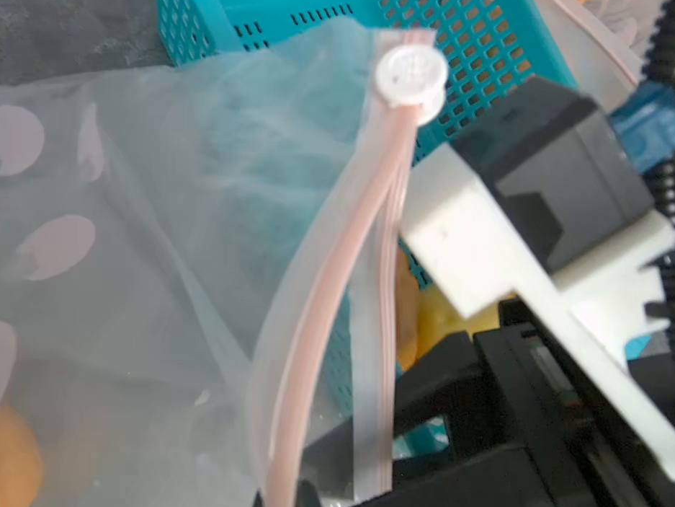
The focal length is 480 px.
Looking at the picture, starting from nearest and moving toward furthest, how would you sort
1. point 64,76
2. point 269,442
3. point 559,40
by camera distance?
point 269,442, point 64,76, point 559,40

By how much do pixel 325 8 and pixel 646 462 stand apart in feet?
1.181

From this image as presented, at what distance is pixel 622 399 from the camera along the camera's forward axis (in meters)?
0.122

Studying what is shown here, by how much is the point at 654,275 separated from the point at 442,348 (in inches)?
2.78

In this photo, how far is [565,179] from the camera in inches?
4.08

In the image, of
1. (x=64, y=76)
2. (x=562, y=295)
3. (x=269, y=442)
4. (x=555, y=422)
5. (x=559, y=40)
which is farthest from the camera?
(x=559, y=40)

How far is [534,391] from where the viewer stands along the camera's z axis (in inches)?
5.96

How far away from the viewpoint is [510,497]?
0.127 m

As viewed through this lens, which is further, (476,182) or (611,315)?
(611,315)

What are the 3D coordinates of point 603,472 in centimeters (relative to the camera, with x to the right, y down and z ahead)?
(6.5, 5.1, 13.0)

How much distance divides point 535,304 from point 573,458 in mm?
48

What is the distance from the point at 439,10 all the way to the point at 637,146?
0.311 m

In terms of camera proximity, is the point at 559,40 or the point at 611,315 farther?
the point at 559,40

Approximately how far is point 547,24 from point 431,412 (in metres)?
0.286

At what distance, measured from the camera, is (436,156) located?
117 mm

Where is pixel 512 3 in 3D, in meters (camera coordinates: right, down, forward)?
(0.119, -0.164, 0.351)

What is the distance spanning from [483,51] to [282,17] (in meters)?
0.153

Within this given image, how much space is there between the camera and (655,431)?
12.6 cm

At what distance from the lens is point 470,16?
37.4 centimetres

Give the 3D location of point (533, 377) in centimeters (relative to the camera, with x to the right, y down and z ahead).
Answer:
(5.8, 3.5, 15.5)

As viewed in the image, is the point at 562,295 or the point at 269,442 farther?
the point at 562,295

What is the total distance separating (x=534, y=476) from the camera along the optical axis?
130 millimetres

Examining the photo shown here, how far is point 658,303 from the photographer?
5.09 inches
